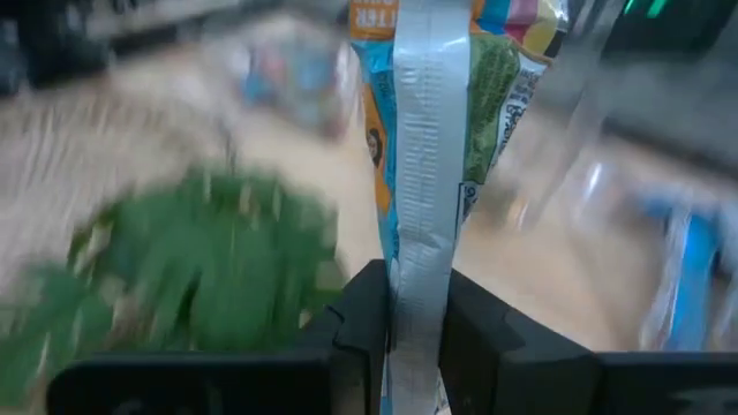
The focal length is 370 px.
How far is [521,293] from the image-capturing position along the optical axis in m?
0.27

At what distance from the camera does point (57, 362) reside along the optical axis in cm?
15.0

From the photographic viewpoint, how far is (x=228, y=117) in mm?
440

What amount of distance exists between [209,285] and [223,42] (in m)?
0.57

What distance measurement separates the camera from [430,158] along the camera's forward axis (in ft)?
0.24

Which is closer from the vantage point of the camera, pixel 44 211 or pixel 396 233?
pixel 396 233

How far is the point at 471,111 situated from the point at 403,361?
0.06m

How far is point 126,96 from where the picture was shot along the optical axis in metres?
0.47

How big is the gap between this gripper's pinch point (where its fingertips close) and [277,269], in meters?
0.06

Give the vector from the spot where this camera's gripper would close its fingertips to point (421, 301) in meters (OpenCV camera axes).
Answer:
(0.001, 0.002, -0.026)

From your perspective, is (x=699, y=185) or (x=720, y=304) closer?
(x=720, y=304)

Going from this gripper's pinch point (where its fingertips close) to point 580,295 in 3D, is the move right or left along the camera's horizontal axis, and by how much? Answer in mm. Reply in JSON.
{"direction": "right", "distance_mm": 141}

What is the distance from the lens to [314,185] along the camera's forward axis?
35.9 centimetres

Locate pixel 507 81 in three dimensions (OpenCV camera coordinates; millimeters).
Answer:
(27, -25, 74)

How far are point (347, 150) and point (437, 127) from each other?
1.079 feet

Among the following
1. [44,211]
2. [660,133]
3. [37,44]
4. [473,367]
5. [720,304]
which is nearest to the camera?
[473,367]

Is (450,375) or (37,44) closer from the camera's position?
(450,375)

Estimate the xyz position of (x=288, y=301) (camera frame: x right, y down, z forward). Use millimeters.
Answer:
(-31, 35, 143)

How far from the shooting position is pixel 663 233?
300mm

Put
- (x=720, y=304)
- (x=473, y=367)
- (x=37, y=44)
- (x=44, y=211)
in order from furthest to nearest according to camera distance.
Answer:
(x=37, y=44)
(x=44, y=211)
(x=720, y=304)
(x=473, y=367)

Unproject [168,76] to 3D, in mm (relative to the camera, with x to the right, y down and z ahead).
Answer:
(-279, -184, 516)

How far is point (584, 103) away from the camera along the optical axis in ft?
1.47

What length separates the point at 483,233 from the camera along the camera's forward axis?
0.31 meters

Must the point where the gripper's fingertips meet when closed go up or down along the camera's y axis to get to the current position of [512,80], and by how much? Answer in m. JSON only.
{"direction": "up", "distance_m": 0.044}

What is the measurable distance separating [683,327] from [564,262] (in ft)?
0.27

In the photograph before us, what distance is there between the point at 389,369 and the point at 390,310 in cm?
1.6
